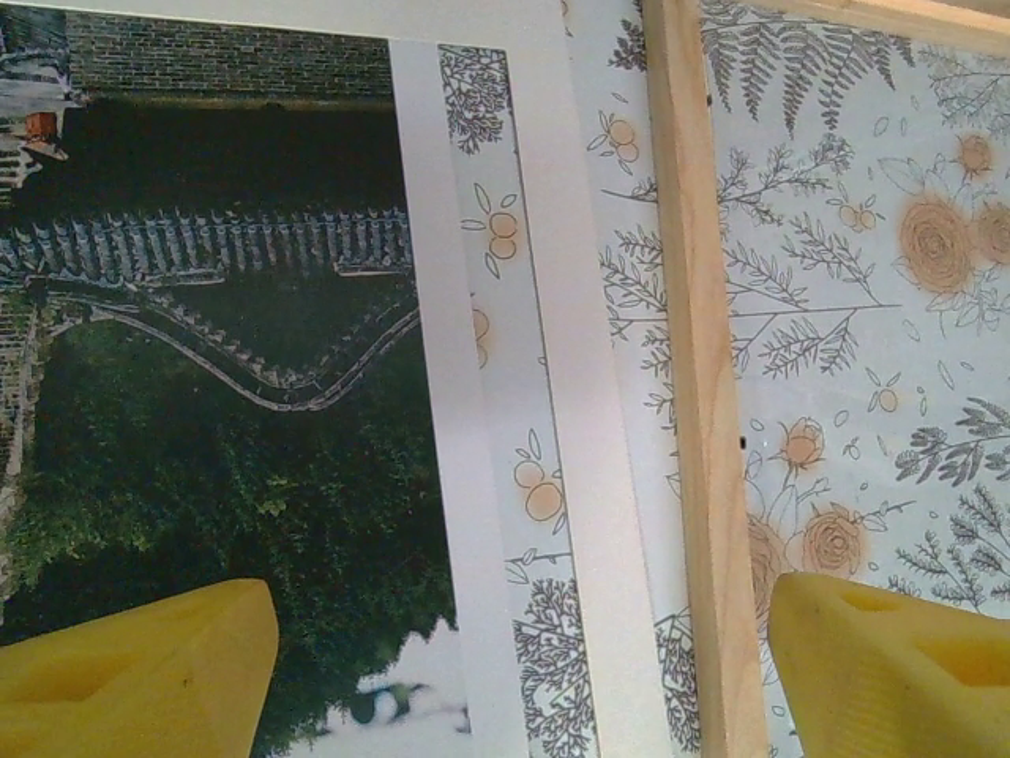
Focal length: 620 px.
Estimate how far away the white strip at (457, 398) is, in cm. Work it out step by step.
True span: about 1.6 cm
Edge pixels: (432, 402), (482, 396)
Span in pixels = sqrt((482 - 432)^2 + (402 - 396)^2) = 50 px
Depth = focal length * true span / span in pixels = 620 * 1.6 / 50 = 19.8 cm
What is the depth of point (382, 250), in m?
0.190
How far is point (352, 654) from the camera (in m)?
0.171
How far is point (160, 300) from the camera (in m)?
0.170
